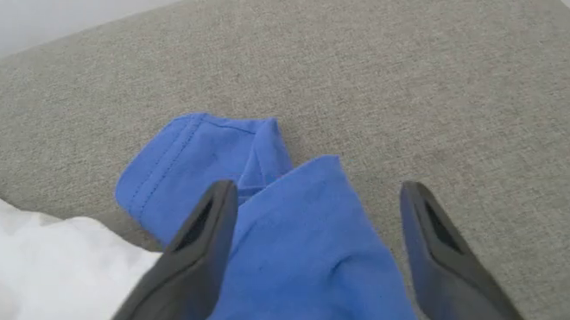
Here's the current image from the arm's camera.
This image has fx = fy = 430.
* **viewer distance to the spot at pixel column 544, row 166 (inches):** 7.6
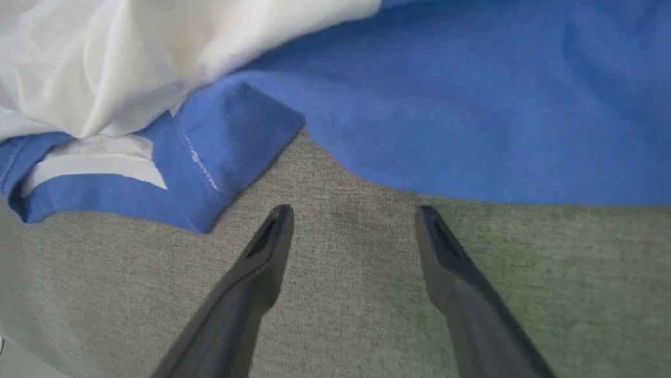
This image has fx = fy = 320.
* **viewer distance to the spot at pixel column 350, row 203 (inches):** 4.4
